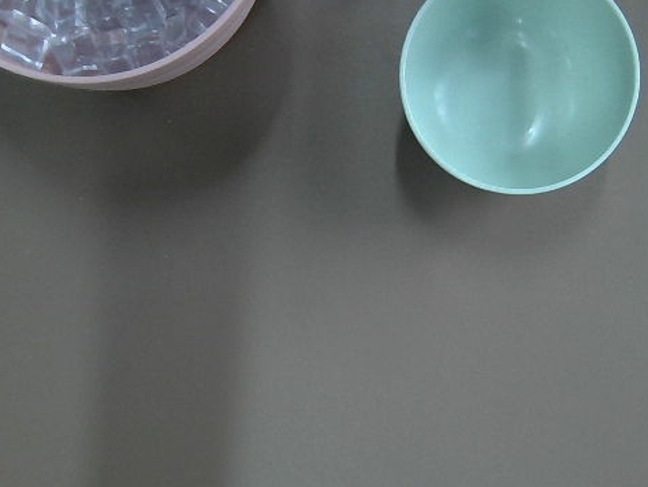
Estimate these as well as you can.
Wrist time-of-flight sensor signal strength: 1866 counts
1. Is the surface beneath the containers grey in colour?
Yes, it is grey.
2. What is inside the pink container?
Clear, cube-like pieces.
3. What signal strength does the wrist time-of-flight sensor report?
The wrist time-of-flight sensor reports a signal strength of 1866 counts.
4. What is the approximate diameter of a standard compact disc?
A standard compact disc is approximately 12 centimetres in diameter.
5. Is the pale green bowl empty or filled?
The pale green bowl is empty.
6. How far back from the lens is point 194,182?
0.418 metres.
